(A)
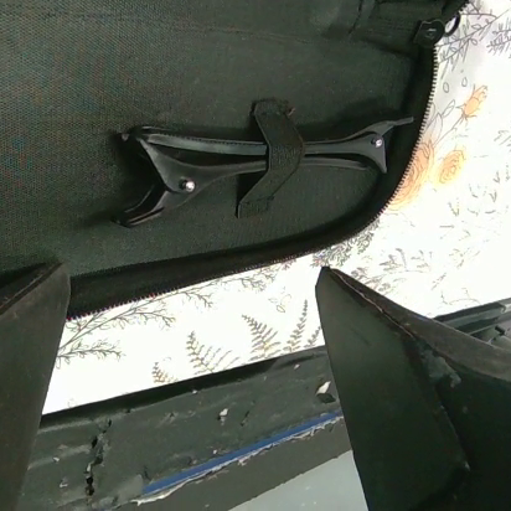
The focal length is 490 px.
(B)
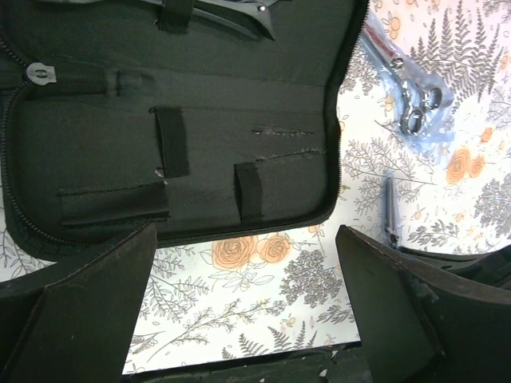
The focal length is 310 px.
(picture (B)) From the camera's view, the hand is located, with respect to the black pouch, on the right.
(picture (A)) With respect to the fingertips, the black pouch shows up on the left side of the frame.
